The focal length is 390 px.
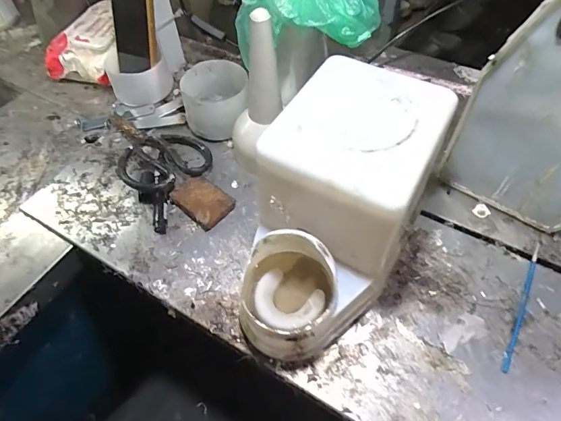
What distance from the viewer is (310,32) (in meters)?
0.460

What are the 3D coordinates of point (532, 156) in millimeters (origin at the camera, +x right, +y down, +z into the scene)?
(261, -55, 407)

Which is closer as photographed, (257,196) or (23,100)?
(257,196)

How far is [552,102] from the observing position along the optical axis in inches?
14.14

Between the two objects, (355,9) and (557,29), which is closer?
(557,29)

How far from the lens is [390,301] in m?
0.405

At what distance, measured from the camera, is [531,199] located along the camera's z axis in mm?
435

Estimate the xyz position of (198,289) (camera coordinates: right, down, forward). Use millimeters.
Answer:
(-87, 84, 418)

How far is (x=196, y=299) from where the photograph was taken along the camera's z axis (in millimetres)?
413

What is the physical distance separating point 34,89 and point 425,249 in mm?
656

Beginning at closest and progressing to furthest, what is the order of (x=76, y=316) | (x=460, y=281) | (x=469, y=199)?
(x=460, y=281), (x=469, y=199), (x=76, y=316)

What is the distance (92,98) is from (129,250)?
0.983 ft

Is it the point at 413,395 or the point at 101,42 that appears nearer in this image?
the point at 413,395

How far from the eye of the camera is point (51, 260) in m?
0.452

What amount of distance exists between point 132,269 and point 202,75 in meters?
0.282

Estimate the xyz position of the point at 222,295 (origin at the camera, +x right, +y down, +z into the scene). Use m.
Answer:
(-0.060, 0.089, 0.413)

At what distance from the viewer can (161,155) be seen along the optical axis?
0.534 m

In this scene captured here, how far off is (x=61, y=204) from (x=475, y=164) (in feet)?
1.644

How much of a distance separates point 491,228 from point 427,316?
0.472ft

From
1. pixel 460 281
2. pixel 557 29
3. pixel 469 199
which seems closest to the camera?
pixel 557 29

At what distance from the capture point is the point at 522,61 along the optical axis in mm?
351

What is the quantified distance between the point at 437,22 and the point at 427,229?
1061mm

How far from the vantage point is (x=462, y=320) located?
0.391 meters
